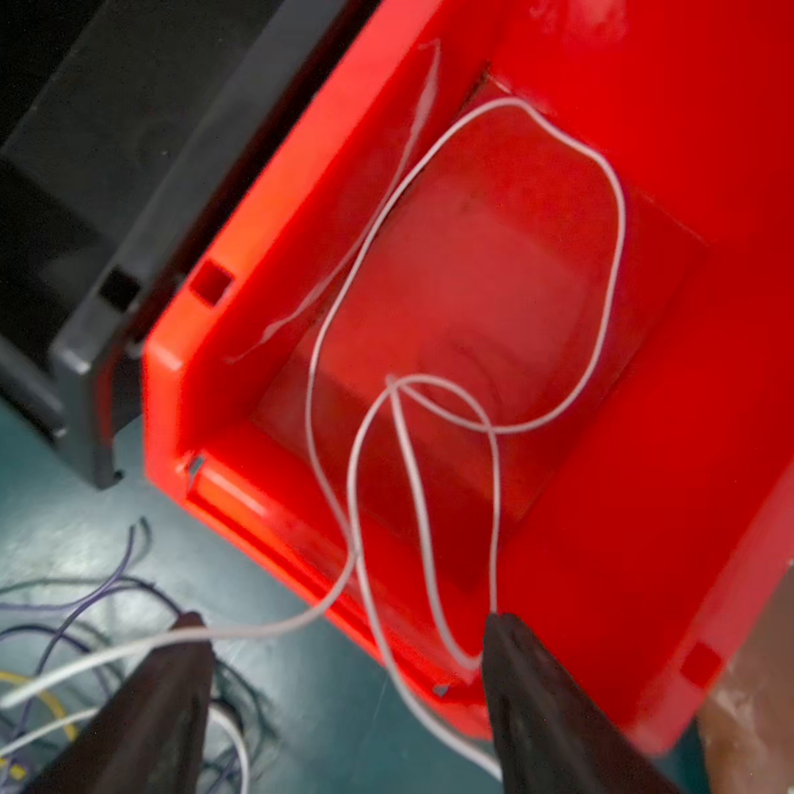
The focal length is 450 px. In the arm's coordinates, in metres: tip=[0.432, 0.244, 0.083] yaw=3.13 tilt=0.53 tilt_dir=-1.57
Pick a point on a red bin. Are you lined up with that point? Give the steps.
Red bin: at (772, 117)
Going straight down, the gripper lands at: (344, 600)
Gap right in the picture ~ 0.116 m
Gap up in the picture ~ 0.121 m
Picture right, in the arm's axes = (cos(yaw), sin(yaw)) = (cos(3.13), sin(3.13)) = (-1.000, 0.012)
Picture up, in the arm's axes = (-sin(yaw), cos(yaw)) = (-0.012, -1.000)
Move = gap right * picture right + gap up * picture up = 0.116 * (-1.000, 0.012) + 0.121 * (-0.012, -1.000) = (-0.117, -0.120) m
New position = tip + move = (0.432, 0.244) + (-0.117, -0.120) = (0.315, 0.124) m
Distance to move = sqrt((-0.117)**2 + (-0.120)**2) = 0.168 m
Lined up (within 0.02 m)? 0.168 >= 0.02, so no
